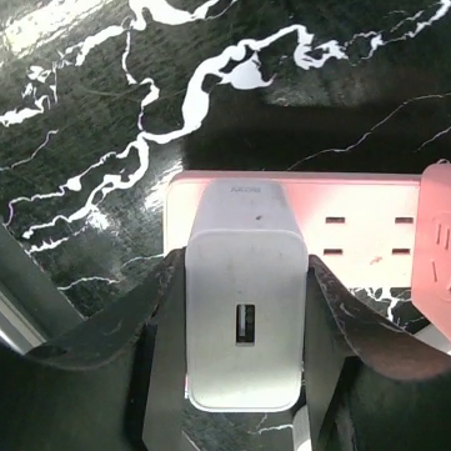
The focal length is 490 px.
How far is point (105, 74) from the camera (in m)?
0.216
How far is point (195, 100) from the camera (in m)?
0.224
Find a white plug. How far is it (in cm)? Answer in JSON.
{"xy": [241, 315], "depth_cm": 12.9}
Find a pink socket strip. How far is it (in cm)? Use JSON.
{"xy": [355, 231], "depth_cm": 19.7}
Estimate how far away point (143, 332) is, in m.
0.082
